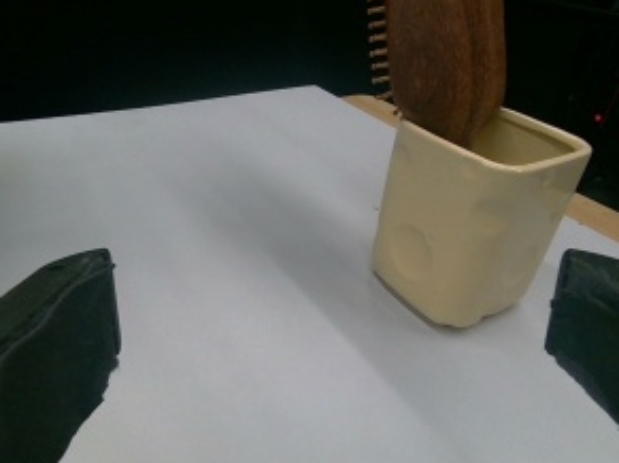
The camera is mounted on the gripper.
> Say the depth of the surface at (190, 75). Use a full sentence.
The range from the camera to the surface at (190, 75) is 77.4 centimeters.
> How far from the surface at (249, 170) is the cup at (471, 230)? Use a full sentence.
A string stretched from the cup at (471, 230) to the surface at (249, 170) would measure 24.3 centimeters.
> Could you estimate how far the surface at (379, 277) is from the camera? Use a full sentence.
From where the picture was taken, the surface at (379, 277) is about 31.5 centimeters away.
> Is the surface at (515, 122) further away from the camera than the cup at (471, 230)?
Yes.
